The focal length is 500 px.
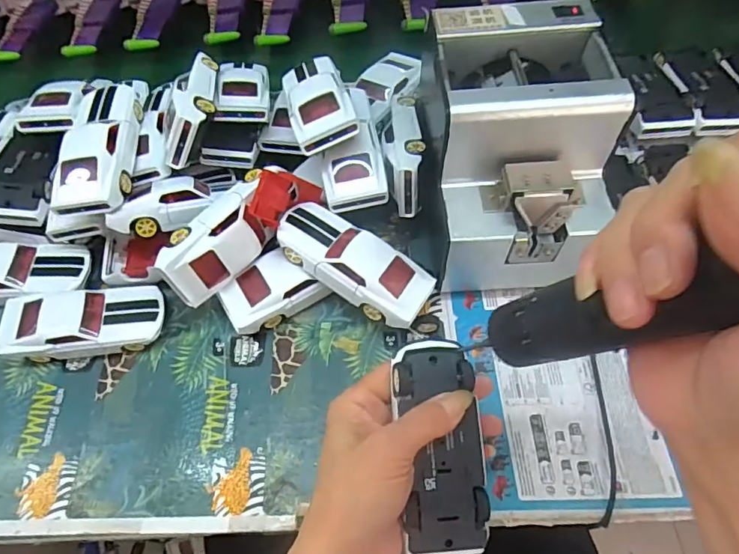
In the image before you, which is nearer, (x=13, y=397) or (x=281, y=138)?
(x=13, y=397)

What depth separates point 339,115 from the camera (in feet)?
1.303

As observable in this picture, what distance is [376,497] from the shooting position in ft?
0.880

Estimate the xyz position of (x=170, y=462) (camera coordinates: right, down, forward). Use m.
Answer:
(-0.149, 0.138, 0.361)

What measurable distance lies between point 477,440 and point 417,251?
0.631 feet

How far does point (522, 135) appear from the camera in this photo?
0.364m

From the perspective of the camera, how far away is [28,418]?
0.377 m

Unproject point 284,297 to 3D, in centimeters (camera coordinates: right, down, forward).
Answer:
(-6.8, 1.7, 39.4)

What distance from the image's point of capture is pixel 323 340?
0.407m

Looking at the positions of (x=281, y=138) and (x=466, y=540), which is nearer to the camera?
(x=466, y=540)

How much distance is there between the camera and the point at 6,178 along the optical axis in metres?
0.409

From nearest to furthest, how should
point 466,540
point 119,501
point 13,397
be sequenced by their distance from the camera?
point 466,540
point 119,501
point 13,397

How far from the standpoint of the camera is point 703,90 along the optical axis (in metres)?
0.500

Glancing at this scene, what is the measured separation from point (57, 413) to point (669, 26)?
1256mm

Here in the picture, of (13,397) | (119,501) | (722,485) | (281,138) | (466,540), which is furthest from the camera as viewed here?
(281,138)

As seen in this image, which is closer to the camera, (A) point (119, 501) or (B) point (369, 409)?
(B) point (369, 409)

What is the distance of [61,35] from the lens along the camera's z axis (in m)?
0.624

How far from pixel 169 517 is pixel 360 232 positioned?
0.250 meters

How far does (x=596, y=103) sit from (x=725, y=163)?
9.24 inches

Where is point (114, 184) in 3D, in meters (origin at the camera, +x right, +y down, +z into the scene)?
(-0.201, -0.073, 0.381)

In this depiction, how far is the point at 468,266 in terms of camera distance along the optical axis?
43.4cm

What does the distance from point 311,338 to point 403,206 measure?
5.34 inches

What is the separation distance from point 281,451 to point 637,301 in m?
0.274
